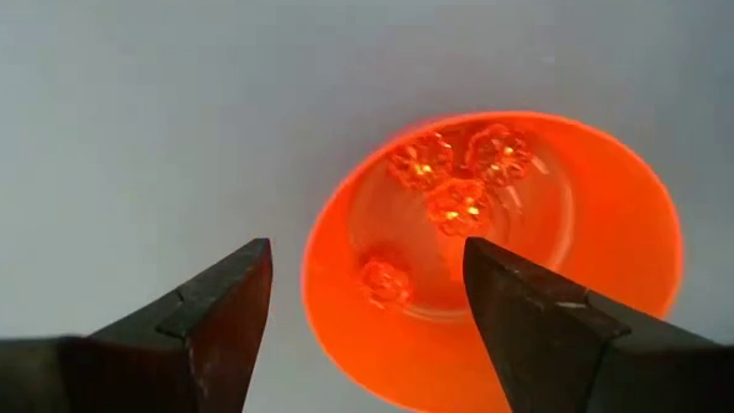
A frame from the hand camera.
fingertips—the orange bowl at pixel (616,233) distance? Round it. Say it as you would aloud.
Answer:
nine centimetres
